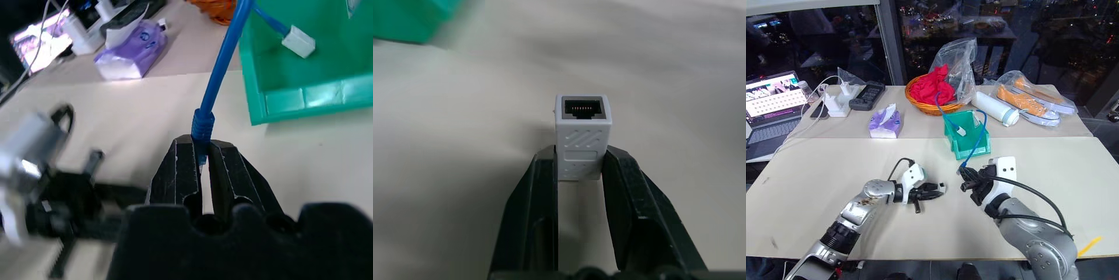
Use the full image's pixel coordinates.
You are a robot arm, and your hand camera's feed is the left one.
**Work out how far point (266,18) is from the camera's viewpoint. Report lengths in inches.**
approx. 9.9 in

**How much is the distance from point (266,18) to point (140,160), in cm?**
approx. 21.2 cm

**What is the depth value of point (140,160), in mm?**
approx. 262 mm

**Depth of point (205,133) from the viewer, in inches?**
approx. 3.7 in

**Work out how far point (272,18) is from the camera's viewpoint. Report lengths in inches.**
approx. 9.8 in

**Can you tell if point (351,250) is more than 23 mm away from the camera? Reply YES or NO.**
YES

